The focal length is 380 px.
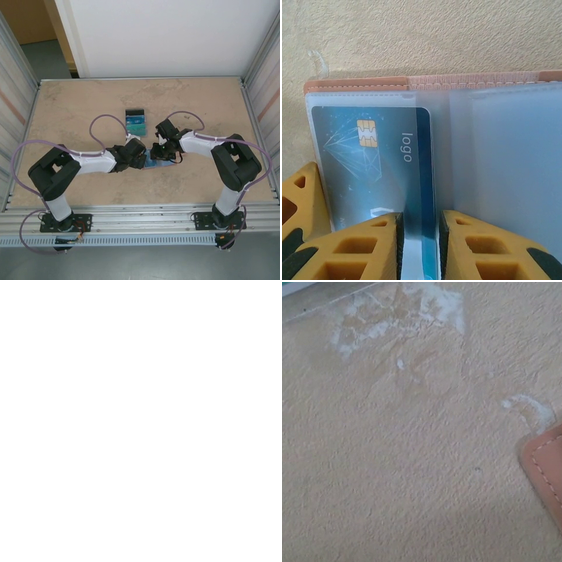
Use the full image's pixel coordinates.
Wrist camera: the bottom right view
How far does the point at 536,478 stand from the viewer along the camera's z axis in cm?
10.3

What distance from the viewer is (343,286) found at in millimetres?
123

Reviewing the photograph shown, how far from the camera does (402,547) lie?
0.102 meters

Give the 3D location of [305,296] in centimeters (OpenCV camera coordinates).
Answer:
(-3.7, -3.9, 12.2)

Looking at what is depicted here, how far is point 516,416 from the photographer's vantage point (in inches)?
4.27

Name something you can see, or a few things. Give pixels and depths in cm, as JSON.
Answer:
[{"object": "grainy beige table", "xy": [353, 512], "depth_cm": 10.6}]

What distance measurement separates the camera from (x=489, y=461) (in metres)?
0.106

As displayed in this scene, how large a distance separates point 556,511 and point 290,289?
3.96 inches

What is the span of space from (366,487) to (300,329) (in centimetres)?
5.5

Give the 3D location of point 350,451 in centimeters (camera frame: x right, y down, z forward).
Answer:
(-2.1, 0.9, 11.0)

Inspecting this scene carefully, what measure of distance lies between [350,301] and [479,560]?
8.7 cm

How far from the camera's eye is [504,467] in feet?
0.345

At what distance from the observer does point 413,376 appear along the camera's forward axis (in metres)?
0.114

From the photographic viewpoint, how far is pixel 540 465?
0.339 ft
